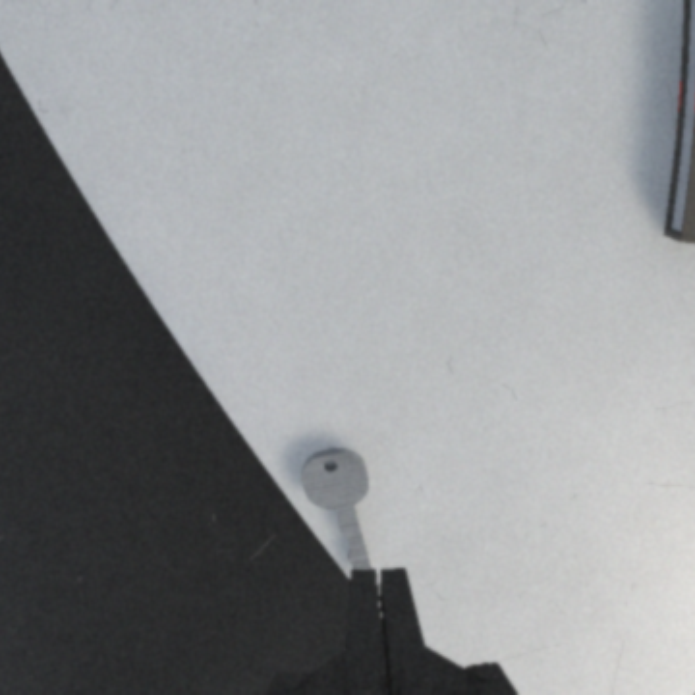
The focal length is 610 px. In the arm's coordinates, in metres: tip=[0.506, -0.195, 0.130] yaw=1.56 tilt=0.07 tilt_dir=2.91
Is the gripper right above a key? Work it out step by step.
Key: pixel (340, 495)
Going straight down, the gripper lands at: (367, 495)
Gap right in the image ≈ -0.009 m
Gap up in the image ≈ 0.003 m
Image right, in the arm's axes = (cos(yaw), sin(yaw)) = (cos(1.56), sin(1.56)) = (0.011, 1.000)
Image up, in the arm's axes = (-sin(yaw), cos(yaw)) = (-1.000, 0.011)
Move = gap right × image right + gap up × image up = -0.009 × (0.011, 1.000) + 0.003 × (-1.000, 0.011) = (-0.003, -0.009) m
New position = tip + move = (0.506, -0.195) + (-0.003, -0.009) = (0.503, -0.204) m
Length of the move = √((-0.003)² + (-0.009)²) = 0.009 m
Lined up (within 0.02 m)? 0.009 < 0.02, so yes
